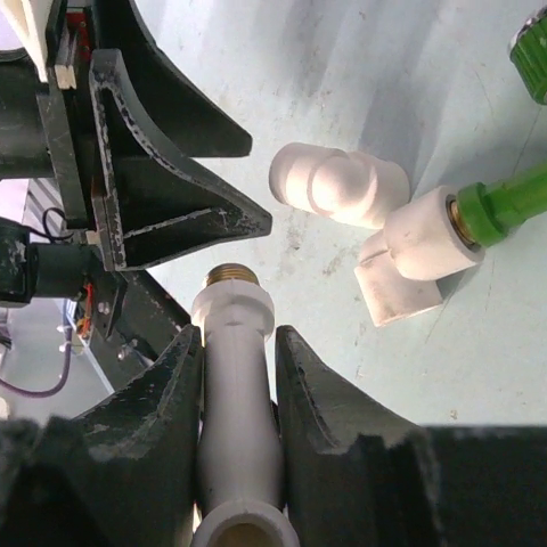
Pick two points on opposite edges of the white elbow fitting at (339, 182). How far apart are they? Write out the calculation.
Real size ≈ 3.2 cm
Endpoints: (331, 217), (347, 153)
Size in the image = √((347 - 331)² + (217 - 153)²) = 66 px
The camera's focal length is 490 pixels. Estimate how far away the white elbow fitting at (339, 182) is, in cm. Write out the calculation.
Depth = focal length · real size / size in the image = 490 · 3.2 / 66 = 23.8 cm
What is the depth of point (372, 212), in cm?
24.4
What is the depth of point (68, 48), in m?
0.191
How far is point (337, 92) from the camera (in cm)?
29.8
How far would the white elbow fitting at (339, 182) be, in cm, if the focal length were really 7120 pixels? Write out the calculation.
Depth = focal length · real size / size in the image = 7120 · 3.2 / 66 = 345.2 cm
